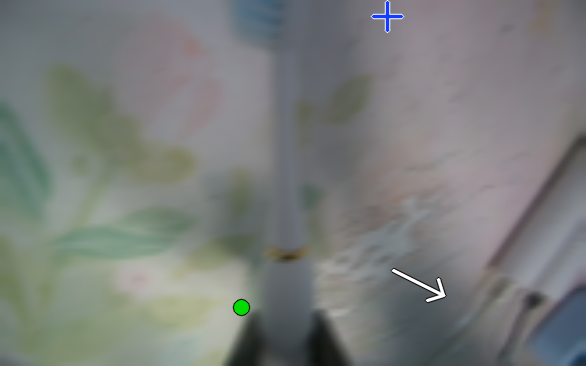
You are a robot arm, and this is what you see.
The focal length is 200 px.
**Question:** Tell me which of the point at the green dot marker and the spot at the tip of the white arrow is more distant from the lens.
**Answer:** Probably the spot at the tip of the white arrow.

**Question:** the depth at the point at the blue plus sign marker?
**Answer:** Maybe 9.8 cm.

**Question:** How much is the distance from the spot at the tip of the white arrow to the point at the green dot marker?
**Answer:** Close to 17.2 cm.

